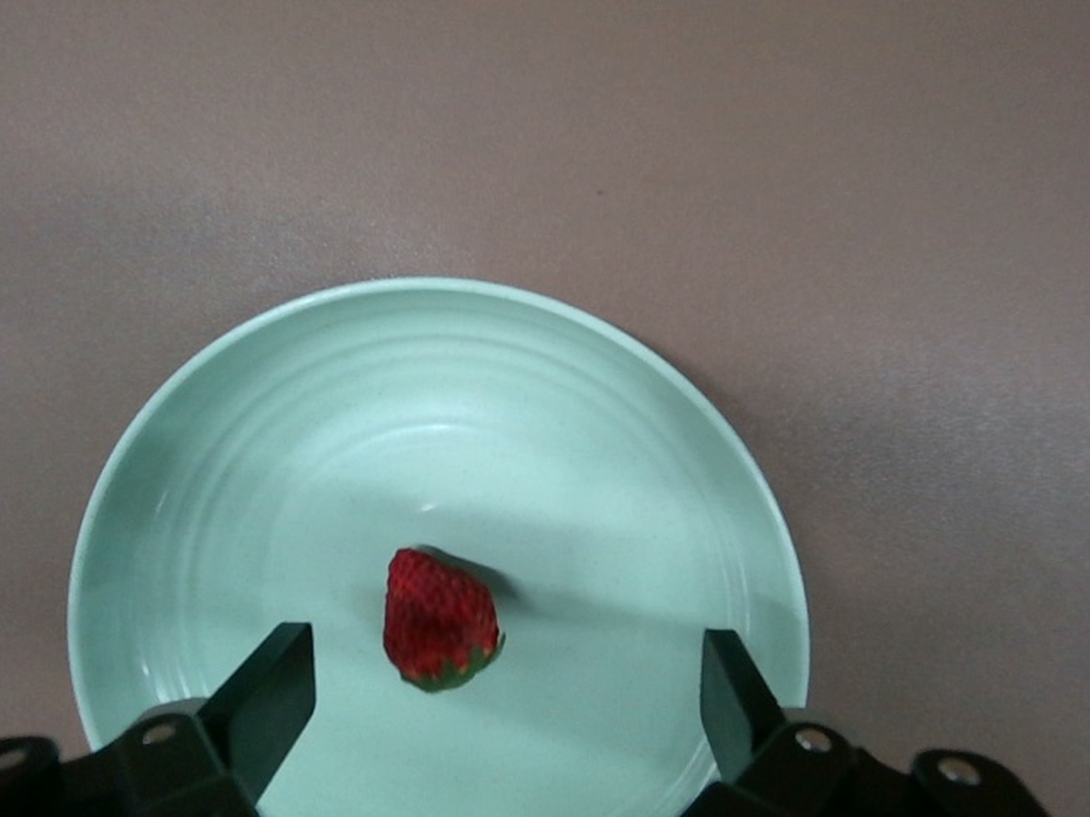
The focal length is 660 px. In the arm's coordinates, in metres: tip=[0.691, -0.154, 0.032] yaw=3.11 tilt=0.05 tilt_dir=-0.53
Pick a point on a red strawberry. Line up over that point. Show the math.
Red strawberry: pixel (440, 637)
Spot straight below the gripper: (519, 620)
Error right in the image ≈ -0.019 m
Error up in the image ≈ 0.004 m
Image right, in the arm's axes = (cos(yaw), sin(yaw)) = (cos(3.11), sin(3.11)) = (-1.000, 0.032)
Image up, in the arm's axes = (-sin(yaw), cos(yaw)) = (-0.032, -1.000)
Move = error right × image right + error up × image up = -0.019 × (-1.000, 0.032) + 0.004 × (-0.032, -1.000) = (0.019, -0.005) m
Target = tip + move = (0.691, -0.154) + (0.019, -0.005) = (0.710, -0.159) m
Length of the move = √(0.019² + (-0.005)²) = 0.01965 m
Lined up already (within 0.02 m)? 0.01965 < 0.02, so yes
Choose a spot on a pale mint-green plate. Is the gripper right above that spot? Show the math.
Pale mint-green plate: pixel (479, 421)
Spot straight below the gripper: (519, 620)
Error right in the image ≈ -0.010 m
Error up in the image ≈ 0.060 m
Image right, in the arm's axes = (cos(yaw), sin(yaw)) = (cos(3.11), sin(3.11)) = (-1.000, 0.032)
Image up, in the arm's axes = (-sin(yaw), cos(yaw)) = (-0.032, -1.000)
Move = error right × image right + error up × image up = -0.010 × (-1.000, 0.032) + 0.060 × (-0.032, -1.000) = (0.008, -0.060) m
Target = tip + move = (0.691, -0.154) + (0.008, -0.060) = (0.699, -0.214) m
Length of the move = √(0.008² + (-0.060)²) = 0.061 m
Lined up (within 0.02 m)? 0.061 ≥ 0.02, so no
